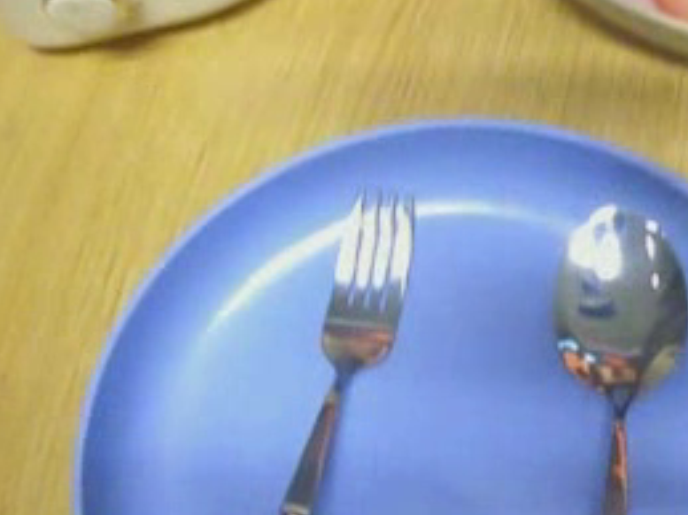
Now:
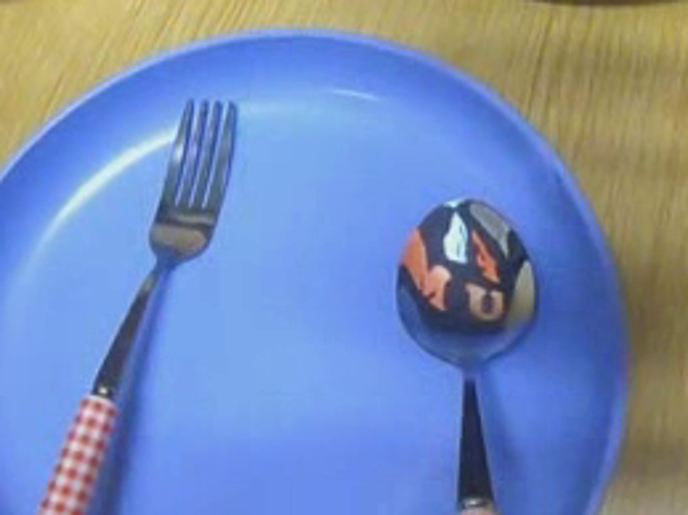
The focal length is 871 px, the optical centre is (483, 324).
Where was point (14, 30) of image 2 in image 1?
[139, 90]
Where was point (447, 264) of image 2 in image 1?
moved
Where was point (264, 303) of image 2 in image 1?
[478, 406]
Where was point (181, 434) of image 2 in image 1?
out of view
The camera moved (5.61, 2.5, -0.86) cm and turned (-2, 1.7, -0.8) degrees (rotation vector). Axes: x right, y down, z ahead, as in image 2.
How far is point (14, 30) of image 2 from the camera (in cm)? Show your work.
Same point in image 1: (139, 90)
Lens distortion: too large to triangulate
Depth by eye ≈ 30.8 cm
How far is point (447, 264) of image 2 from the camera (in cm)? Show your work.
Same point in image 1: it moved, so can't triangulate
Depth by eye ≈ 21.7 cm
